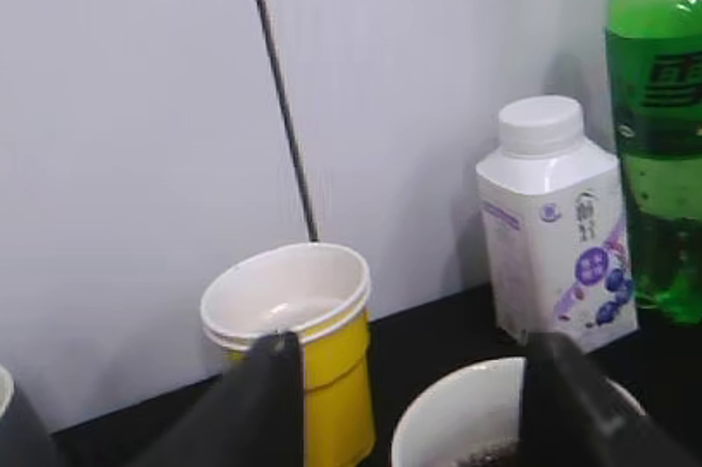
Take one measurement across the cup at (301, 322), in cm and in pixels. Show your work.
Actual size ≈ 9.3 cm
Endpoints: (258, 256), (373, 430)
Size in pixels = √((373 − 258)² + (430 − 256)²) = 209 px
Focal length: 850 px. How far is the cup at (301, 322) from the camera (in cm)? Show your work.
Distance from the camera = focal length × actual size ÷ size in pixels = 850 × 9.3 ÷ 209 = 37.8 cm
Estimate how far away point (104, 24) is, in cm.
38.5
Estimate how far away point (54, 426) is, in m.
0.432
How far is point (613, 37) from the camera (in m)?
0.389
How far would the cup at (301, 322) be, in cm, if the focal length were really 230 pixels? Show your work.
Distance from the camera = focal length × actual size ÷ size in pixels = 230 × 9.3 ÷ 209 = 10.2 cm
